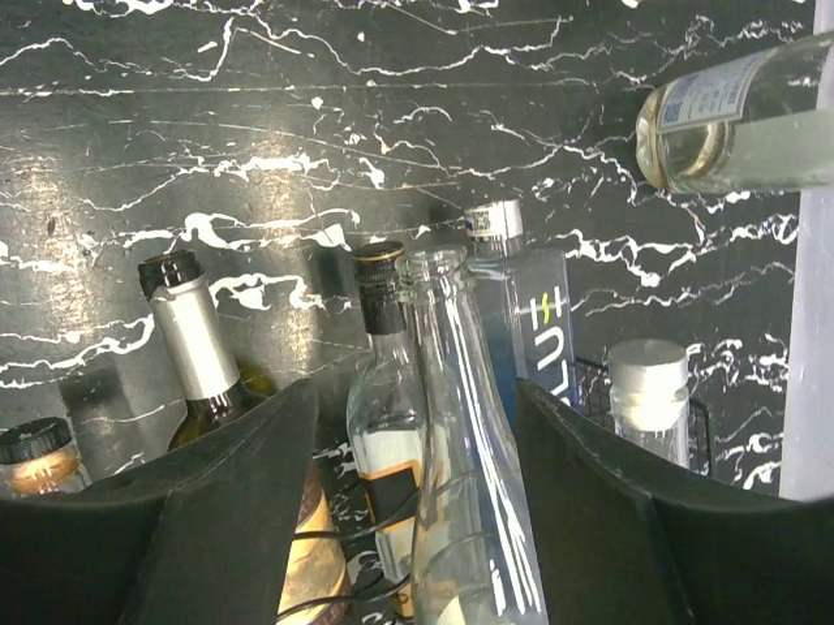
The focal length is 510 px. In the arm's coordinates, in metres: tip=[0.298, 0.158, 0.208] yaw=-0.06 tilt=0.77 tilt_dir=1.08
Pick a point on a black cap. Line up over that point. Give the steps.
Black cap: pixel (33, 439)
Spot straight below the gripper: (299, 298)
Error right in the image: about -0.131 m
Error up in the image: about -0.050 m
Image right, in the arm's axes = (cos(yaw), sin(yaw)) = (cos(-0.06), sin(-0.06)) = (0.998, -0.060)
Image up, in the arm's axes = (-sin(yaw), cos(yaw)) = (0.060, 0.998)
Move = error right * image right + error up * image up = -0.131 * (0.998, -0.060) + (-0.050) * (0.060, 0.998) = (-0.134, -0.042) m
Target = tip + move = (0.298, 0.158) + (-0.134, -0.042) = (0.164, 0.116) m
Length of the move = sqrt((-0.134)^2 + (-0.042)^2) = 0.140 m
Lined up already (within 0.02 m)? 0.140 >= 0.02, so no
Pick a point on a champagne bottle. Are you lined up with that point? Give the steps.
Champagne bottle: pixel (175, 285)
Spot straight below the gripper: (299, 298)
Error right in the image: about -0.067 m
Error up in the image: about 0.018 m
Image right, in the arm's axes = (cos(yaw), sin(yaw)) = (cos(-0.06), sin(-0.06)) = (0.998, -0.060)
Image up, in the arm's axes = (-sin(yaw), cos(yaw)) = (0.060, 0.998)
Move = error right * image right + error up * image up = -0.067 * (0.998, -0.060) + 0.018 * (0.060, 0.998) = (-0.066, 0.022) m
Target = tip + move = (0.298, 0.158) + (-0.066, 0.022) = (0.232, 0.180) m
Length of the move = sqrt((-0.066)^2 + 0.022^2) = 0.070 m
Lined up (within 0.02 m)? 0.070 >= 0.02, so no
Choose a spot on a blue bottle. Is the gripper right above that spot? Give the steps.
Blue bottle: pixel (523, 296)
Spot straight below the gripper: (299, 298)
Error right in the image: about 0.111 m
Error up in the image: about 0.007 m
Image right, in the arm's axes = (cos(yaw), sin(yaw)) = (cos(-0.06), sin(-0.06)) = (0.998, -0.060)
Image up, in the arm's axes = (-sin(yaw), cos(yaw)) = (0.060, 0.998)
Move = error right * image right + error up * image up = 0.111 * (0.998, -0.060) + 0.007 * (0.060, 0.998) = (0.111, 0.000) m
Target = tip + move = (0.298, 0.158) + (0.111, 0.000) = (0.409, 0.158) m
Length of the move = sqrt(0.111^2 + 0.000^2) = 0.111 m
Lined up (within 0.02 m)? 0.111 >= 0.02, so no
